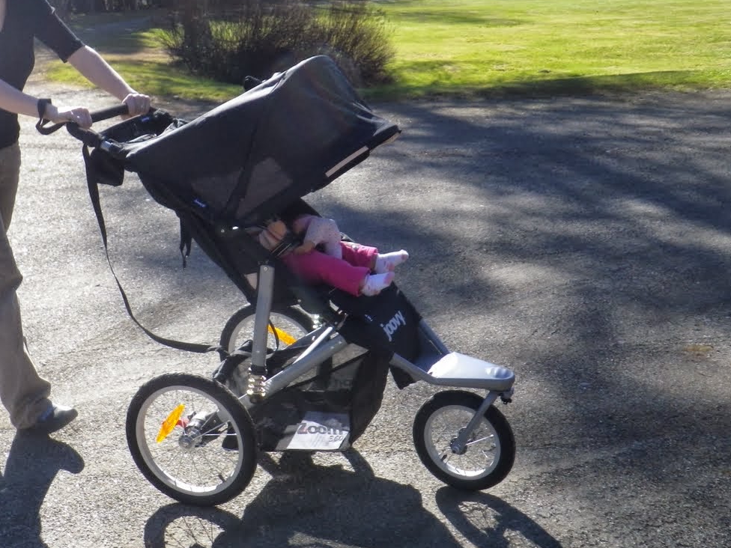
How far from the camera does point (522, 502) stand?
12.7 ft

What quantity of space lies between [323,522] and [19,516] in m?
1.16

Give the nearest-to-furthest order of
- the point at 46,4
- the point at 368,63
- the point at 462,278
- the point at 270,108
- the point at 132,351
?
the point at 270,108, the point at 46,4, the point at 132,351, the point at 462,278, the point at 368,63

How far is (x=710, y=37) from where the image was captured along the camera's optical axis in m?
24.4

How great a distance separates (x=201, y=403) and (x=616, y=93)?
11.3m

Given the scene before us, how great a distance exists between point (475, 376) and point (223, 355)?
1158mm

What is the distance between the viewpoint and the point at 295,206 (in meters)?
3.96

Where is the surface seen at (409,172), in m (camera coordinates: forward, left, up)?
(9.39, -0.40, 0.94)

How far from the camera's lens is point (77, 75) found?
15.6m

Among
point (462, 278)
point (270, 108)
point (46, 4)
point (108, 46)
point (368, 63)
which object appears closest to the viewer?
point (270, 108)

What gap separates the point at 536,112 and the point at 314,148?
31.2 ft

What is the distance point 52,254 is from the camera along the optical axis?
7049 mm

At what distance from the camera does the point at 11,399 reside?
4.33 m

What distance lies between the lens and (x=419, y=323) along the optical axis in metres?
3.95

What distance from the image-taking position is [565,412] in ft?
15.0

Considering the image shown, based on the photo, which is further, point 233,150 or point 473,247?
point 473,247

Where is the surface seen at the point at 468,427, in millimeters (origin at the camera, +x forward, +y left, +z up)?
(3804, -373, -561)

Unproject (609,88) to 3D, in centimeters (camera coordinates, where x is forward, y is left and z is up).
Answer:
(1454, -343, 263)

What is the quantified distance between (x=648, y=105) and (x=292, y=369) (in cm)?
1022

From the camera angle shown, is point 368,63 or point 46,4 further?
point 368,63

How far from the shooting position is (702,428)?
4.39 metres

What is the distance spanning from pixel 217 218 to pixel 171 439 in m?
1.00
